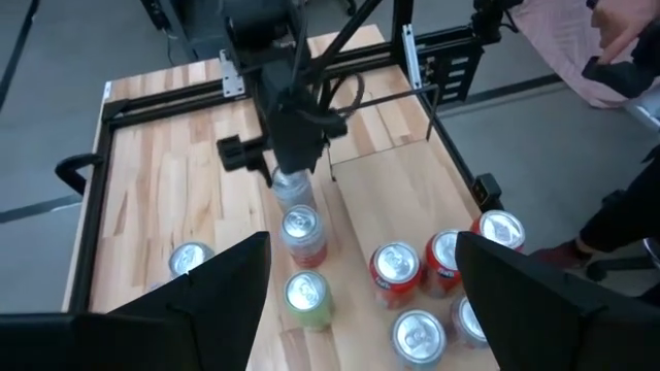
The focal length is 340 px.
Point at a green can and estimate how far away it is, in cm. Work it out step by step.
Pixel: (307, 295)
Endpoints: (289, 308), (330, 294)
Span in pixels = √((330 - 289)² + (308 - 294)²) = 43 px
Real span ≈ 5.7 cm
Depth = focal length · real span / span in pixels = 340 · 5.7 / 43 = 45.1 cm
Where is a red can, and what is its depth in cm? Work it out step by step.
Pixel: (395, 269)
Endpoints: (373, 280), (420, 269)
Span in pixels = √((420 - 373)² + (280 - 269)²) = 48 px
Real span ≈ 5.8 cm
Depth = focal length · real span / span in pixels = 340 · 5.8 / 48 = 41.1 cm
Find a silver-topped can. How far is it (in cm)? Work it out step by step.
Pixel: (301, 233)
Endpoints: (286, 246), (323, 227)
Span in pixels = √((323 - 286)² + (246 - 227)²) = 42 px
Real span ≈ 6.2 cm
Depth = focal length · real span / span in pixels = 340 · 6.2 / 42 = 50.2 cm
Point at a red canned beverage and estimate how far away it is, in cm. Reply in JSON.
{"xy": [498, 226], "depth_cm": 42.5}
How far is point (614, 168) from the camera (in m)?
1.61
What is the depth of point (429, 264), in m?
0.44
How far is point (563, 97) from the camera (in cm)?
191.7
